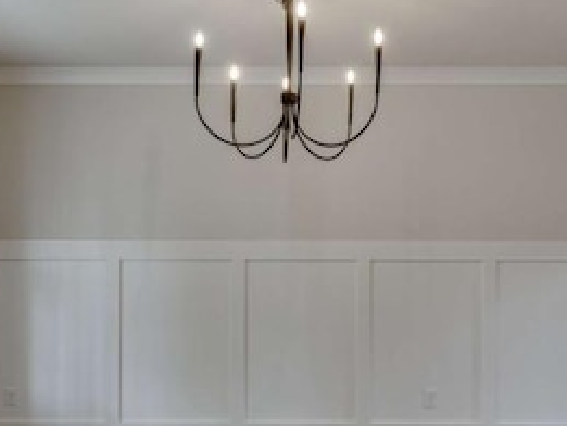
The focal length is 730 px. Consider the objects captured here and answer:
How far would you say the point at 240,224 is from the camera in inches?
194

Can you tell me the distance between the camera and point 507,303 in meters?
4.87

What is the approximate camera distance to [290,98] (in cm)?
286

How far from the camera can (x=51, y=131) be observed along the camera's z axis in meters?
4.99

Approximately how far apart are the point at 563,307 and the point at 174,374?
2.67 m

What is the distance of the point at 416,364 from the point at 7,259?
9.41ft

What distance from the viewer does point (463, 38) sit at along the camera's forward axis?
167 inches

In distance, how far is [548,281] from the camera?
489cm

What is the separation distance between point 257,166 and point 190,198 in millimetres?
509

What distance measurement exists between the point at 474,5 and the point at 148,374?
306 centimetres

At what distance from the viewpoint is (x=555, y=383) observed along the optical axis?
4.82 meters

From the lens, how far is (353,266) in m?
4.91

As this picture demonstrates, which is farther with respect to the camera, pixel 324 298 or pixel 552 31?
pixel 324 298

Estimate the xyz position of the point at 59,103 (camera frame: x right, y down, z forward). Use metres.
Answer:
(-1.53, -0.74, 5.00)

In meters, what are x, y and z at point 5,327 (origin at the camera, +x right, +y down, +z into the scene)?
(-1.90, 0.78, 4.90)

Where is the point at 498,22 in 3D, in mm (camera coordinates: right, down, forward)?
(1155, -1012, 3981)

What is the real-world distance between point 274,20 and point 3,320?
9.00 feet

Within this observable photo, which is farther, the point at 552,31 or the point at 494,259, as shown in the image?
the point at 494,259

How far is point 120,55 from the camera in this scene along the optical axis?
462 cm

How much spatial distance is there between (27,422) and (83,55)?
248 cm
